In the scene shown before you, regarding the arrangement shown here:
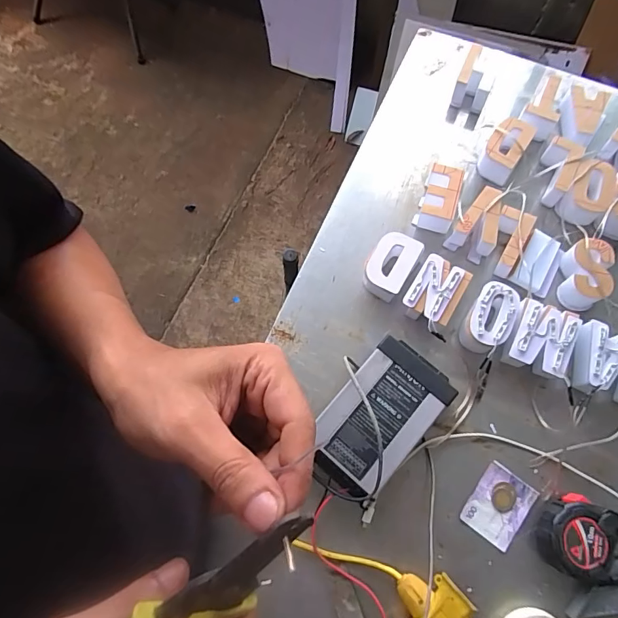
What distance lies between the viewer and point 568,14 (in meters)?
1.176

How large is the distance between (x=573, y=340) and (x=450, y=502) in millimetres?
254

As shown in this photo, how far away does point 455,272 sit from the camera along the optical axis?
550 millimetres

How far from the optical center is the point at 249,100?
1706mm

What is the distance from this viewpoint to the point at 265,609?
0.500 meters

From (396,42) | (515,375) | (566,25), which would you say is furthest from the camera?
(396,42)

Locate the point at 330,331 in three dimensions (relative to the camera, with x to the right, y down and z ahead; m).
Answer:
(0.033, 0.031, 0.601)

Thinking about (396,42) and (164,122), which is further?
(164,122)

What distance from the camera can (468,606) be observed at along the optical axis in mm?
445

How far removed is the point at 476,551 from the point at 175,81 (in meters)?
1.937

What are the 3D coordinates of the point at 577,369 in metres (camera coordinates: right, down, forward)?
(0.333, 0.075, 0.506)

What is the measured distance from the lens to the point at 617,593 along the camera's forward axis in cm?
46.9

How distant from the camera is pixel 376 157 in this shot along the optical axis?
68.2cm

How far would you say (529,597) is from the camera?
0.482 m

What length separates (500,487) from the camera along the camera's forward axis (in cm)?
51.8

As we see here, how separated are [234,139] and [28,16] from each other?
48.96 inches

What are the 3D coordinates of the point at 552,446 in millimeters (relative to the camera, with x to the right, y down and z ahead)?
(309, 173, 519)

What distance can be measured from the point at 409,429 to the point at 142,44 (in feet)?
6.623

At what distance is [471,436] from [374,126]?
1.665 feet

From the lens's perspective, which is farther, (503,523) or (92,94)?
(92,94)

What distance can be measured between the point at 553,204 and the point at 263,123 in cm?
128.8

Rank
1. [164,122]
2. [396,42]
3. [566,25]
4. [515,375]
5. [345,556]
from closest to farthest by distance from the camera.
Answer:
[345,556] < [515,375] < [566,25] < [396,42] < [164,122]
